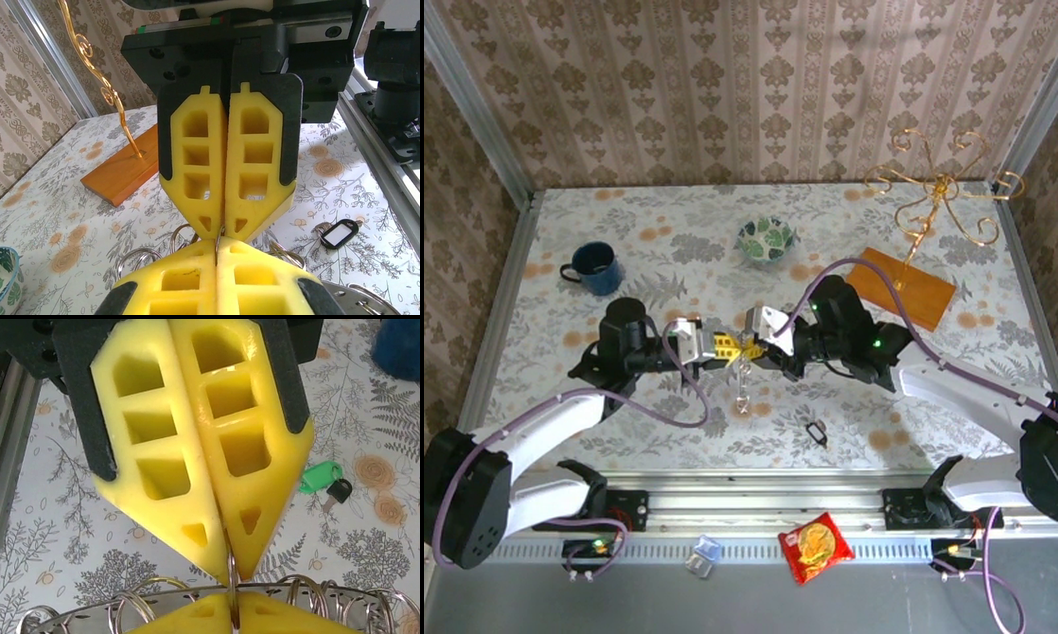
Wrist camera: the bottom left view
The along-axis distance from the fingertips to the green-headed keys located at (317, 477) works out to 23 cm.
Aligning the TCP with the green-headed keys located at (317, 477) requires a shift to the right.
